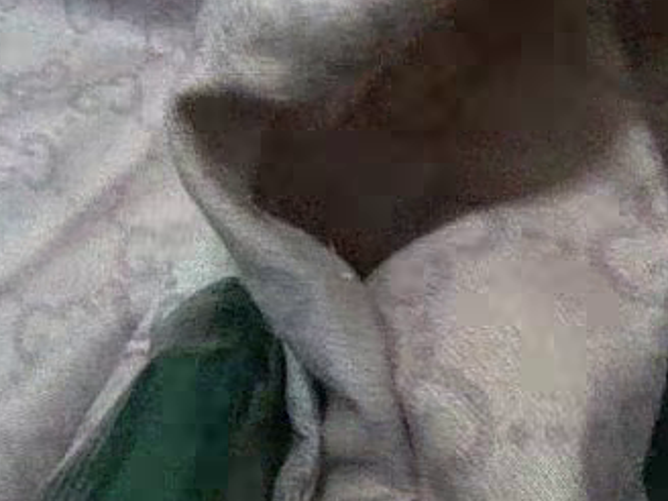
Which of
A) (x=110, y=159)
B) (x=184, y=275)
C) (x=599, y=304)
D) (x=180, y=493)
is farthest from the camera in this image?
(x=110, y=159)

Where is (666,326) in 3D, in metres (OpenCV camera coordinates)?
(0.033, 0.008, 0.080)

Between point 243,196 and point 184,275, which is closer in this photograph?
point 243,196

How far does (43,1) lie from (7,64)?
0.055 feet

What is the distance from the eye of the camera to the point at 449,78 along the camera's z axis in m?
0.08

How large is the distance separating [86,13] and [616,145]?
0.12m

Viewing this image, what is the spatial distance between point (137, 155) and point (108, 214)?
13mm

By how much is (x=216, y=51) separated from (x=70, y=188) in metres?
0.08

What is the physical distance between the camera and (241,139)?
0.235ft

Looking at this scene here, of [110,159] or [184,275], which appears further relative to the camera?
[110,159]

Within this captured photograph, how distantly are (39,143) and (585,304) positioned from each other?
0.11m

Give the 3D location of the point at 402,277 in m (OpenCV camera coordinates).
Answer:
(0.007, 0.003, 0.085)

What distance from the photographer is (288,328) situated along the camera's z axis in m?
0.07

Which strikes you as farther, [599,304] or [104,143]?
[104,143]

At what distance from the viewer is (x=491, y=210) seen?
8.9cm

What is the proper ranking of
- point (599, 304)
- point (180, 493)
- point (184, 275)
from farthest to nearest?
point (184, 275) > point (599, 304) > point (180, 493)

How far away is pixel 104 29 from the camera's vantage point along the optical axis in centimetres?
16.7

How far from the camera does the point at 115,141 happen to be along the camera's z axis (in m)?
0.15

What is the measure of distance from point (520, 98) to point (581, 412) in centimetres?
3.4

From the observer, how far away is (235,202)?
71mm

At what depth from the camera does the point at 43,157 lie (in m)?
0.15

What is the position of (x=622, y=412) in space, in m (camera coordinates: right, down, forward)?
(0.027, 0.015, 0.076)

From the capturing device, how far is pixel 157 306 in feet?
0.38
